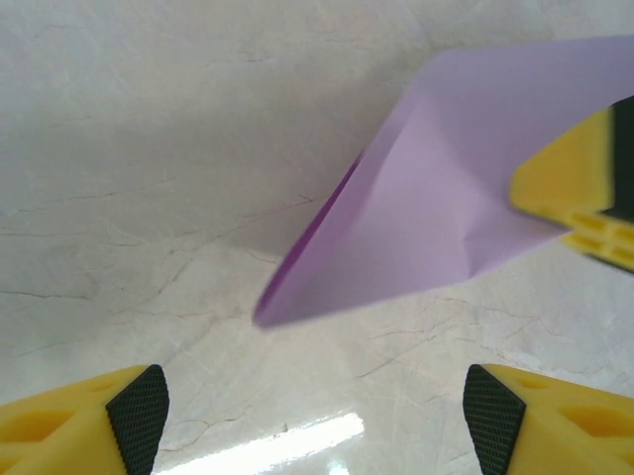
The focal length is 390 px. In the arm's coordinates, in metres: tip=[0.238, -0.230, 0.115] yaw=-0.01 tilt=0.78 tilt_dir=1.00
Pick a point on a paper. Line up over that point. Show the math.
Paper: at (419, 218)
Going straight down, the gripper lands at: (213, 350)
Offset right in the picture ~ 0.071 m
Offset up in the picture ~ 0.057 m
Picture right, in the arm's axes = (cos(yaw), sin(yaw)) = (cos(-0.01), sin(-0.01)) = (1.000, -0.010)
Picture up, in the arm's axes = (-sin(yaw), cos(yaw)) = (0.010, 1.000)
Move = offset right * picture right + offset up * picture up = 0.071 * (1.000, -0.010) + 0.057 * (0.010, 1.000) = (0.072, 0.056) m
Goal = tip + move = (0.238, -0.230) + (0.072, 0.056) = (0.310, -0.174) m
Distance to move = sqrt(0.072**2 + 0.056**2) = 0.091 m
Lined up before moving (within 0.02 m)? 0.091 >= 0.02, so no
